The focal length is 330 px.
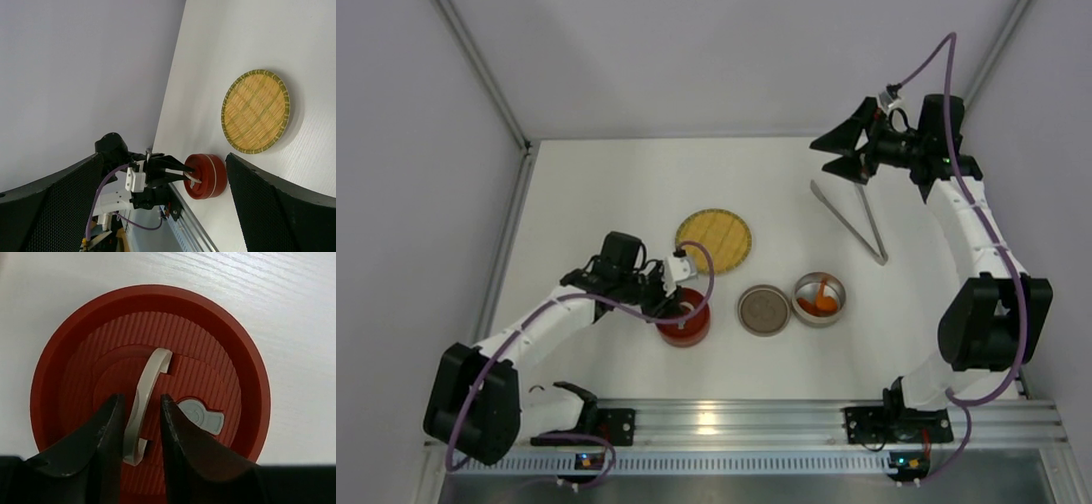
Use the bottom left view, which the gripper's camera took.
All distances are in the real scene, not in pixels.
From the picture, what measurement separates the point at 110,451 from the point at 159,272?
0.518ft

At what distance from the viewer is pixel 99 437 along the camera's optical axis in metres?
0.09

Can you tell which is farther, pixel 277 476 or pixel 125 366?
pixel 125 366

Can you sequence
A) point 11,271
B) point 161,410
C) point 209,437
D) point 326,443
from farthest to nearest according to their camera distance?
point 326,443 > point 11,271 > point 161,410 > point 209,437

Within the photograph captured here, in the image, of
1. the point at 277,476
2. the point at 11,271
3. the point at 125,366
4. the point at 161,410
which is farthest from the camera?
the point at 11,271

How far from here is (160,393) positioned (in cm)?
15.2

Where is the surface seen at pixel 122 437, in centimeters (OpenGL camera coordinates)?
(-1.6, -2.0, -11.1)

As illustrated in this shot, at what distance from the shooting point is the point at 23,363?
20.5 cm

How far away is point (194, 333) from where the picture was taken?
0.16 m

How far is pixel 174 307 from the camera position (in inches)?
6.14

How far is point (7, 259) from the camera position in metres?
0.20

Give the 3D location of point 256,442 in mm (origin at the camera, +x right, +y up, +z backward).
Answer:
(41, -30, -160)

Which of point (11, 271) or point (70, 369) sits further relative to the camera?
point (11, 271)

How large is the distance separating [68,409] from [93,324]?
0.143ft

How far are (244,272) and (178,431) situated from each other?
0.519 feet

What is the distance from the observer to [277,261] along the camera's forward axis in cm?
22.5

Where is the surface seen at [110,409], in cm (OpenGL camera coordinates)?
(-2.2, -1.2, -12.1)

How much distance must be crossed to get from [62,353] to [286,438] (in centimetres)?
16.3

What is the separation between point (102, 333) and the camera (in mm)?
157

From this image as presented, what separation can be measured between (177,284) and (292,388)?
0.11 meters

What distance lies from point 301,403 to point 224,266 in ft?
0.35

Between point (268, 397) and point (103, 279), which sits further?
point (103, 279)

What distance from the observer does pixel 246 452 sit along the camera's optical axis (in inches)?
6.33
